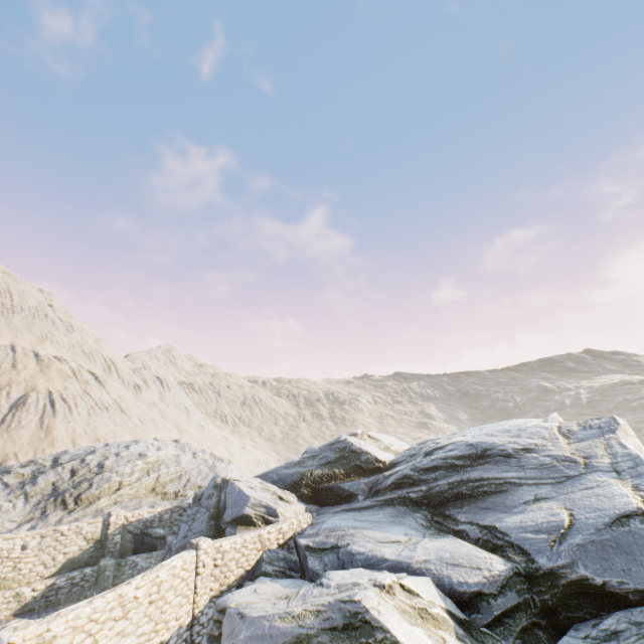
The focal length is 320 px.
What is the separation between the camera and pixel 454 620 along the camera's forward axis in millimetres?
8414

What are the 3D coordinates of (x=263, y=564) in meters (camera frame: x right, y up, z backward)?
(-2.50, -10.26, -13.66)

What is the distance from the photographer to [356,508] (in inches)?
659

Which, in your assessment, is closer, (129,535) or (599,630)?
(599,630)

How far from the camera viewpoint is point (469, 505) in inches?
527

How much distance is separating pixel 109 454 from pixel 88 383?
137 feet

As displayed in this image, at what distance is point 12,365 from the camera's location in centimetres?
5369

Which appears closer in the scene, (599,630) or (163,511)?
(599,630)

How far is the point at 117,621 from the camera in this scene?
30.1 ft

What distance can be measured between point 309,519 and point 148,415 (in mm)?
62357

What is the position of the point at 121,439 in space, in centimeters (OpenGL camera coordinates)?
(-3257, -1902, -5225)

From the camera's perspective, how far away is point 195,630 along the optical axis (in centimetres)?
1138

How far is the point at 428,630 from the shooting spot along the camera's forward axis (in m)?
7.50

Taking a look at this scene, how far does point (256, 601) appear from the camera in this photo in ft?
32.5

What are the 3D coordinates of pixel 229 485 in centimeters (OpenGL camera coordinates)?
(-514, -912, -1797)

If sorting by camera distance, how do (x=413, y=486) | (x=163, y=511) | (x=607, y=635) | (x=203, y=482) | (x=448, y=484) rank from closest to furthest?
1. (x=607, y=635)
2. (x=448, y=484)
3. (x=413, y=486)
4. (x=163, y=511)
5. (x=203, y=482)

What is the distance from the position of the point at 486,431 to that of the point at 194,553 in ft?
51.0

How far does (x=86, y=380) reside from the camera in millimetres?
60125

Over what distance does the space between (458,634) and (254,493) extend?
1165cm

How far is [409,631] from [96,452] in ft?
96.2

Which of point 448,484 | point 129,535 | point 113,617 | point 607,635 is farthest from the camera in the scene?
point 129,535

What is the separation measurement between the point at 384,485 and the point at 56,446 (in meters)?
47.2

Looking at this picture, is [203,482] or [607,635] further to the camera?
[203,482]
